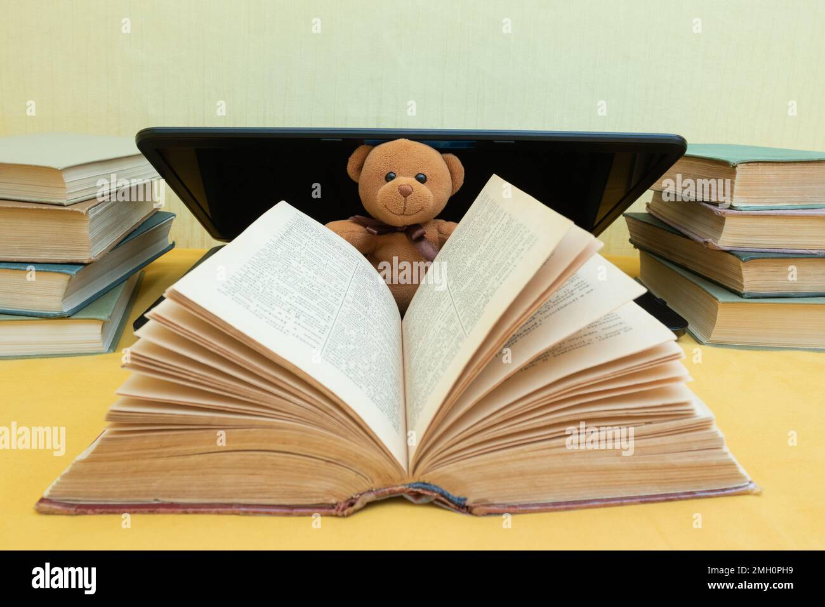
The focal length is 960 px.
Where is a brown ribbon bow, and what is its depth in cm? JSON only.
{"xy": [407, 230], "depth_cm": 68.0}
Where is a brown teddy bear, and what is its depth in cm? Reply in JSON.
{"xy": [401, 210], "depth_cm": 65.0}
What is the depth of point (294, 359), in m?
0.434
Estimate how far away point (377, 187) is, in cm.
65.2
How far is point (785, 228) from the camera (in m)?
0.674
